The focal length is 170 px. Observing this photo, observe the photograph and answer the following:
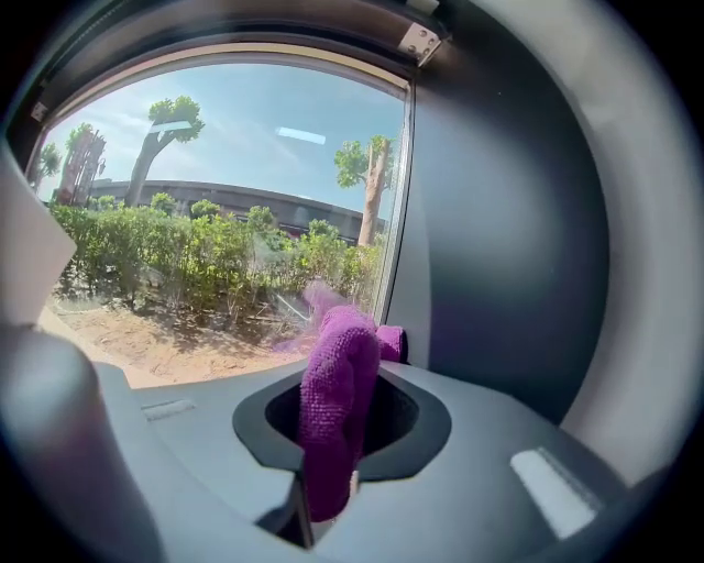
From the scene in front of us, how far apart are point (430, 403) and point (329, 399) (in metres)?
0.040

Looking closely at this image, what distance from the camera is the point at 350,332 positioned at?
6.8cm

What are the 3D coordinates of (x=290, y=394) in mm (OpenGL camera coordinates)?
(-26, -52, -62)

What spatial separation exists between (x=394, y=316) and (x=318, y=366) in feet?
0.247

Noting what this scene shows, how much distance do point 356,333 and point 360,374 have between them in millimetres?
19

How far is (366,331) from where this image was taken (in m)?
0.071

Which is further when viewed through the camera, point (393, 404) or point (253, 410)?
point (393, 404)

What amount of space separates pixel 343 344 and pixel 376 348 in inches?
0.66

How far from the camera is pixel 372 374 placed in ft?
0.223

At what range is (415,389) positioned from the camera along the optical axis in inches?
2.36

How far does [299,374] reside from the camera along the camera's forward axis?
0.247 ft

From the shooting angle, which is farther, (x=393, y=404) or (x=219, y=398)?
(x=393, y=404)

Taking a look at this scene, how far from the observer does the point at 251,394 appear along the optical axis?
0.175ft

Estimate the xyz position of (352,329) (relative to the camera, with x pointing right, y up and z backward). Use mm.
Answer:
(1, -23, -70)

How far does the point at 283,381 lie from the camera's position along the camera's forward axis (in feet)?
0.222

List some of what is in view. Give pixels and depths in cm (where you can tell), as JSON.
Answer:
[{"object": "purple cloth", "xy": [337, 401], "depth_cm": 5.9}, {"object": "glass", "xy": [220, 209]}]

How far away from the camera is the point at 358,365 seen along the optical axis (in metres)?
0.066
